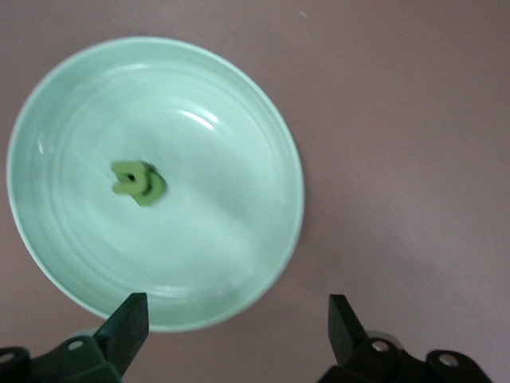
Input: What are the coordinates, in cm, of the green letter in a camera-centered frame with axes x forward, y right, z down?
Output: 21.0, -8.2, -0.9
